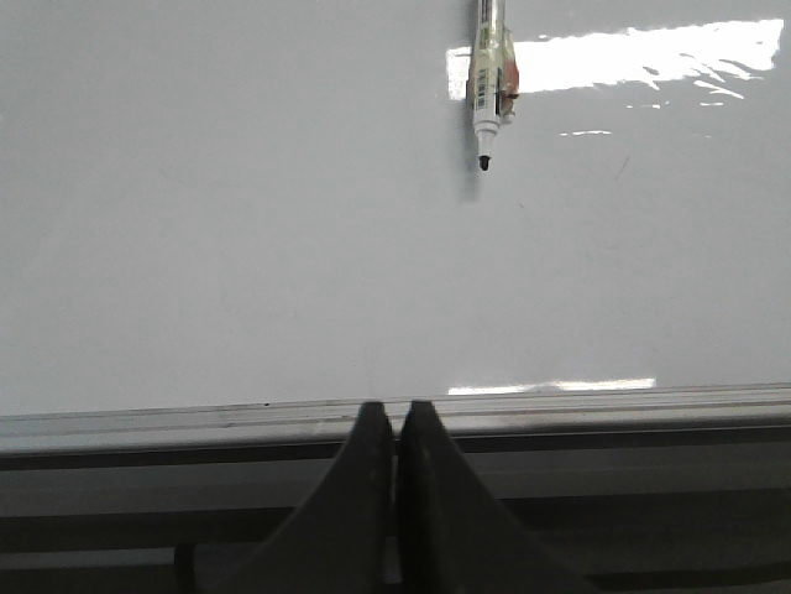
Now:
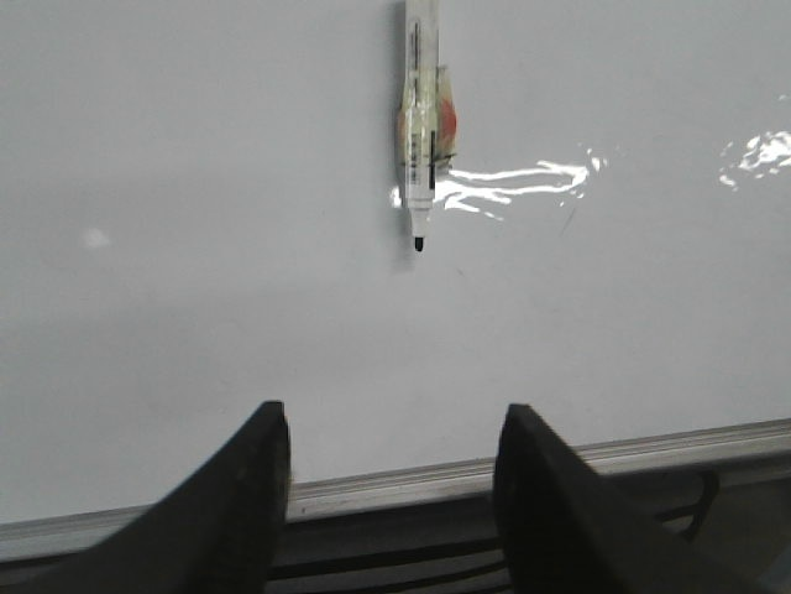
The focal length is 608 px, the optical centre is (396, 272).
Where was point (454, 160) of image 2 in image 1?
[516, 106]
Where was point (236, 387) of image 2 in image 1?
[304, 294]
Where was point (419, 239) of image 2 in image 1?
[485, 158]
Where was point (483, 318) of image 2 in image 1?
[544, 248]
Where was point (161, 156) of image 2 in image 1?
[268, 94]
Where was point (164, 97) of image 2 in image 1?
[278, 52]
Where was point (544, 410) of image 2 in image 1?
[606, 345]
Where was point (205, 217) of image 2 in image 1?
[297, 143]
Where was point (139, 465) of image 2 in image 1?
[201, 363]
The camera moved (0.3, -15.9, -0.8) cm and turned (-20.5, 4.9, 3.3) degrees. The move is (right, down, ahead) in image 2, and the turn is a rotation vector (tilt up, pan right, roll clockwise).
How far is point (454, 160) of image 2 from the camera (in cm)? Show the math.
In image 1: (516, 106)
Lens distortion: small
With the camera's turn undone = (516, 106) rotated by (20.5, -4.9, -3.3) degrees = (461, -168)
Shift in y = -168 - 160 = -328 px
Pixels from centre = -168 - 272 = -440 px
Depth = (focal length · move down - pixels from centre · move ahead) / shift = (608 · (-15.9) - (-440) · (-0.8)) / (-328) = (-9667.2 - 352) / (-328) = -10019.2 / (-328) = 30.5 cm
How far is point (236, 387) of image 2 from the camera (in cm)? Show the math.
In image 1: (304, 294)
Lens distortion: small
With the camera's turn undone = (304, 294) rotated by (20.5, -4.9, -3.3) degrees = (238, 75)
Shift in y = 75 - 387 = -312 px
Pixels from centre = 75 - 272 = -197 px
Depth = (focal length · move down - pixels from centre · move ahead) / shift = (608 · (-15.9) - (-197) · (-0.8)) / (-312) = (-9667.2 - 157.6) / (-312) = -9824.8 / (-312) = 31.5 cm
